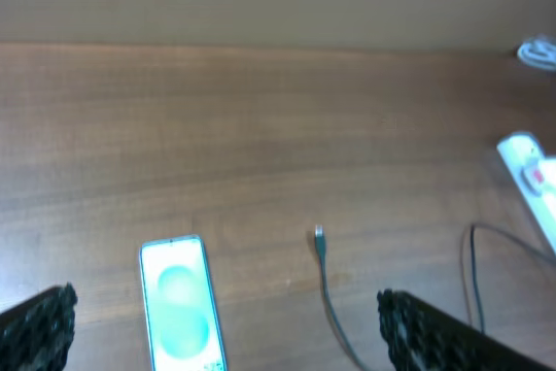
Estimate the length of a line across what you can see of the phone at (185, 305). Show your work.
Real span ≈ 7.2 cm
Opposite edges: (145, 312), (215, 301)
Apparent span = √((215 - 145)² + (312 - 301)²) = 71 px
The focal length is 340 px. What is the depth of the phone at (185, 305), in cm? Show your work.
Depth = focal length · real span / apparent span = 340 · 7.2 / 71 = 34.5 cm
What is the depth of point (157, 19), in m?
0.463
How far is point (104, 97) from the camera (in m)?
0.444
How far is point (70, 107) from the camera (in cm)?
42.8
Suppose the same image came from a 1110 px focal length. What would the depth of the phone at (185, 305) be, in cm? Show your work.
Depth = focal length · real span / apparent span = 1110 · 7.2 / 71 = 112.6 cm
